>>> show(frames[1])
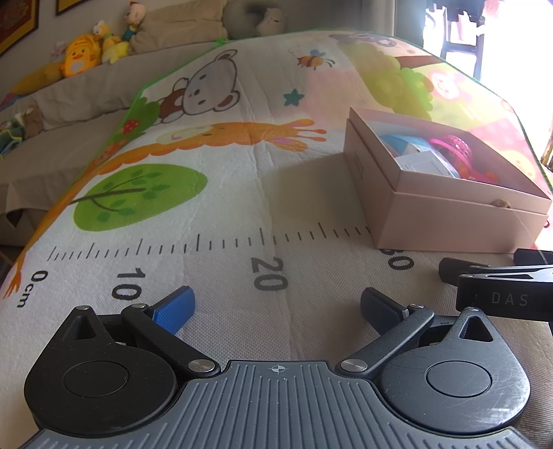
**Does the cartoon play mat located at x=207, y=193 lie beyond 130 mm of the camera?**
Yes

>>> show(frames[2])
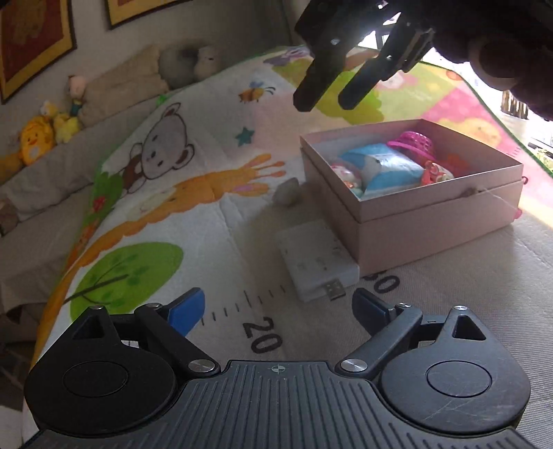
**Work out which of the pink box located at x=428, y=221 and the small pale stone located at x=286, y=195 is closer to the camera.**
The pink box

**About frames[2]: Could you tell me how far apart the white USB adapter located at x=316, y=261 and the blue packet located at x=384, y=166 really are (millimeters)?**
Approx. 136 mm

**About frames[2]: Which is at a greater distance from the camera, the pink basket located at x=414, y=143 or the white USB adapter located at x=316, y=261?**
The pink basket

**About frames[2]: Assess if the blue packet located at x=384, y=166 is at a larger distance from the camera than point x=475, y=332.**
Yes

